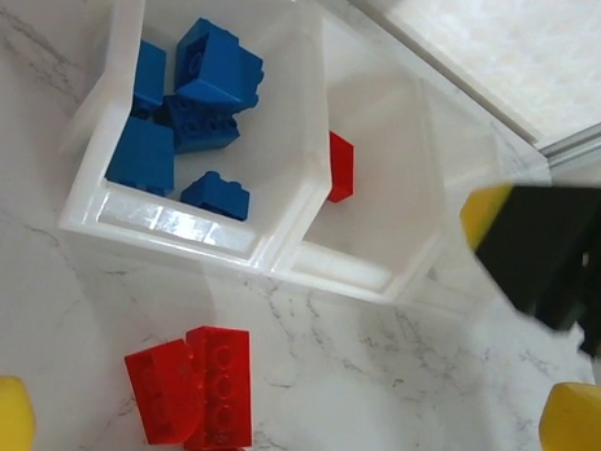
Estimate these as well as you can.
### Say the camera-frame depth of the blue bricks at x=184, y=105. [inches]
12.3 inches

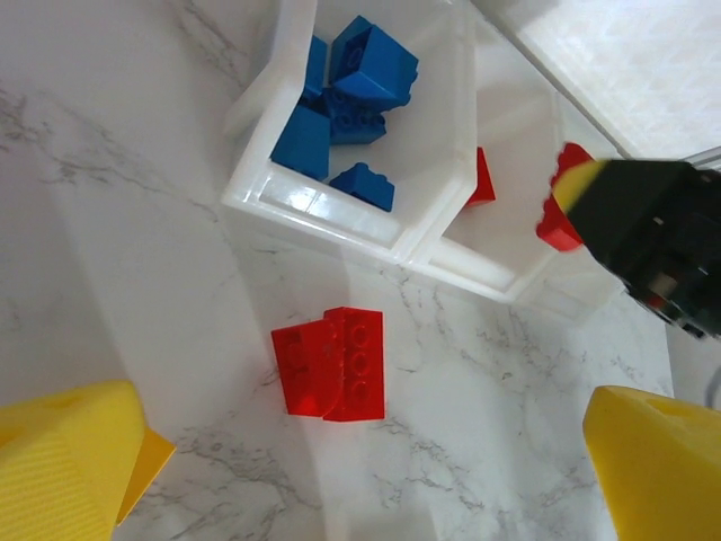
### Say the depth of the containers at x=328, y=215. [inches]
9.5 inches

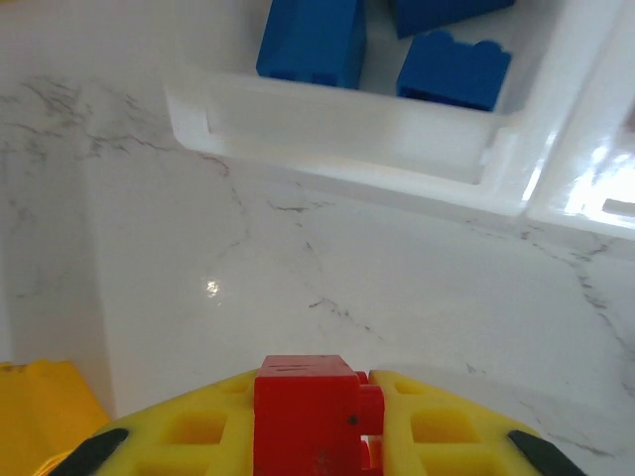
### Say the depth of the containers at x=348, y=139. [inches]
4.7 inches

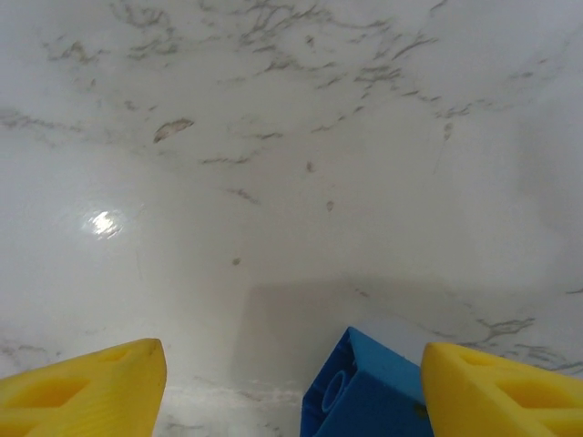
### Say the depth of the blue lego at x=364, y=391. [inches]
3.8 inches

